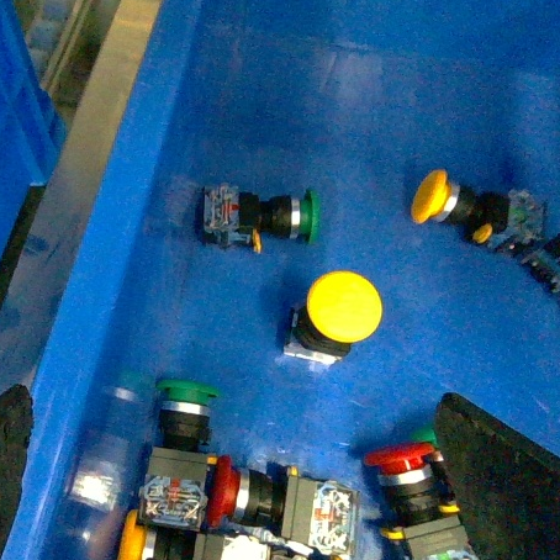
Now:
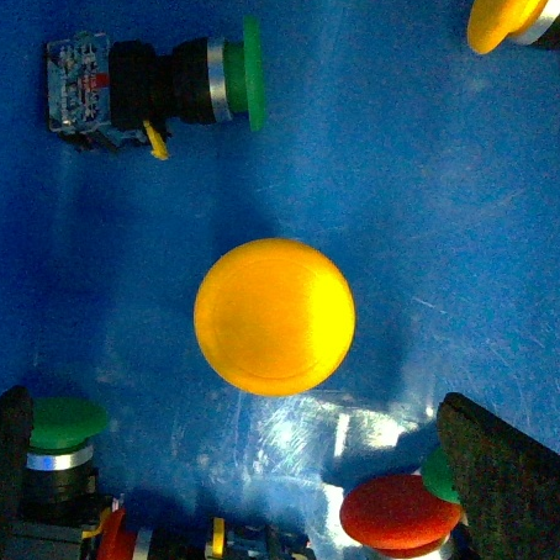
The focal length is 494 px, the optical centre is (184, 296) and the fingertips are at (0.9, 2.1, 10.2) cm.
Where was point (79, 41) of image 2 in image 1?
[223, 187]
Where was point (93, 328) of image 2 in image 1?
[206, 347]
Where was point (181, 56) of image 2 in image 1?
[275, 201]
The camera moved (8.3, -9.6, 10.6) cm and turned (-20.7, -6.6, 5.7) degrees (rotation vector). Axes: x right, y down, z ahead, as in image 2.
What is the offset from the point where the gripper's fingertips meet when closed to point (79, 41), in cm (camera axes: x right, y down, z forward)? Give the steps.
In image 1: (223, 187)
Lens distortion: small
With the camera's turn undone = (223, 187) rotated by (20.7, 6.6, -5.7) degrees = (270, -38)
Disparity in x = 270 - 79 = 191 px
Pixels from centre = 270 - 184 = 86 px
Depth = (focal length · move right - pixels from centre · move ahead) / disparity = (494 · 8.3 - 86 · 10.6) / 191 = (4100.2 - 911.6) / 191 = 3188.6 / 191 = 16.7 cm
Right of the camera = (x - centre x) · depth / focal length = (79 - 184) · 16.7 / 494 = -3.5 cm
Down from the camera = (y - centre y) · depth / focal length = (41 - 296) · 16.7 / 494 = -8.6 cm
From the fingertips = (right, down, depth) - fingertips = (-3.5, -8.6, 16.7) - (0.9, 2.1, 10.2) = (-4.4, -10.7, 6.5) cm
If I closed now, would that point be between the fingertips? no
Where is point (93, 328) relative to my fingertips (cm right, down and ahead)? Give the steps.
In image 1: (206, 347)
Lens distortion: small
With the camera's turn undone = (206, 347) rotated by (20.7, 6.6, -5.7) degrees = (262, 159)
Disparity in x = 262 - 93 = 169 px
Pixels from centre = 262 - 184 = 78 px
Depth = (focal length · move right - pixels from centre · move ahead) / disparity = (494 · 8.3 - 78 · 10.6) / 169 = (4100.2 - 826.8) / 169 = 3273.4 / 169 = 19.4 cm
Right of the camera = (x - centre x) · depth / focal length = (93 - 184) · 19.4 / 494 = -3.6 cm
Down from the camera = (y - centre y) · depth / focal length = (328 - 296) · 19.4 / 494 = 1.3 cm
From the fingertips = (right, down, depth) - fingertips = (-3.6, 1.3, 19.4) - (0.9, 2.1, 10.2) = (-4.5, -0.8, 9.2) cm
If I closed now, would that point be between the fingertips? no
